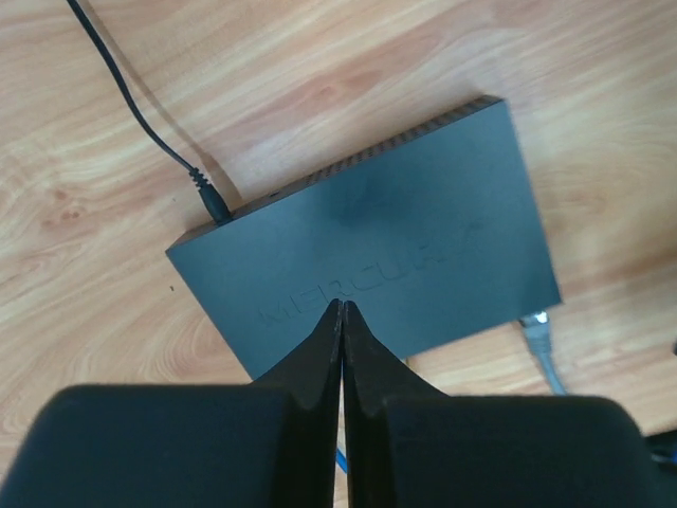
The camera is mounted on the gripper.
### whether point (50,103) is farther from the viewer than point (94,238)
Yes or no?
no

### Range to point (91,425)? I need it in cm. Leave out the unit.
3.1

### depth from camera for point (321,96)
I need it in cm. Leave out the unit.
18.0

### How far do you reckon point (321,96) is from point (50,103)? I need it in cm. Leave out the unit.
12.3

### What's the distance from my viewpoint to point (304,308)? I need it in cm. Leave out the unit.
19.7

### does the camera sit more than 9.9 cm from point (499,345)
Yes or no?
yes

